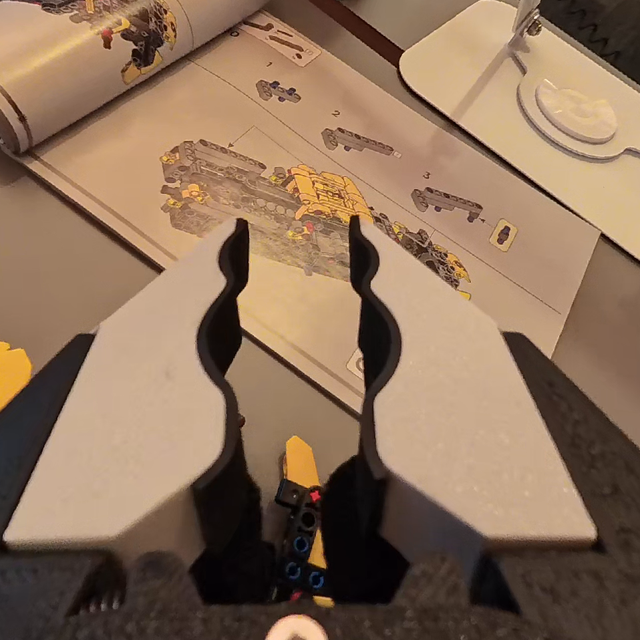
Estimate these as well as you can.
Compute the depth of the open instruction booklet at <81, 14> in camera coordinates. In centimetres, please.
24.0
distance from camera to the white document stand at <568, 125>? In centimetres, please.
35.4
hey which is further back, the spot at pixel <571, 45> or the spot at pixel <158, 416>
spot at pixel <571, 45>
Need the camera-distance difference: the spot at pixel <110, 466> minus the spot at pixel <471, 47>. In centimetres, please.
-30.9
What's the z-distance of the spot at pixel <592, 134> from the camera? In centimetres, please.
35.6
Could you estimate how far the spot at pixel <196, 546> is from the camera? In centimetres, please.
7.5
